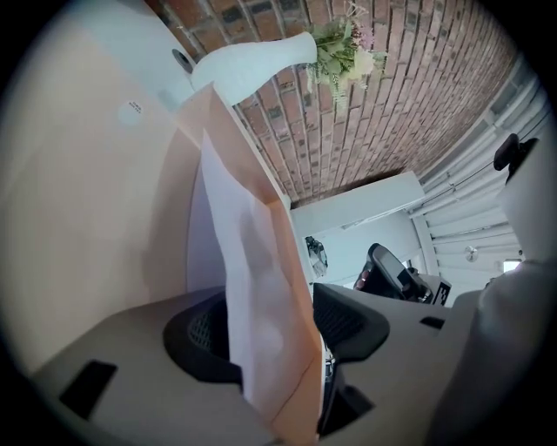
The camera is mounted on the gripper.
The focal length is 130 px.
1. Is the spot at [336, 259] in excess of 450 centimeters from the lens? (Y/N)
N
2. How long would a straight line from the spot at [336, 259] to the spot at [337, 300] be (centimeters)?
234.7 centimeters
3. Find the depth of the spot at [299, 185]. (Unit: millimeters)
868 millimeters
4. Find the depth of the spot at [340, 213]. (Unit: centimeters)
99.5 centimeters
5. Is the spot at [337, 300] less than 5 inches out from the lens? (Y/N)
Y
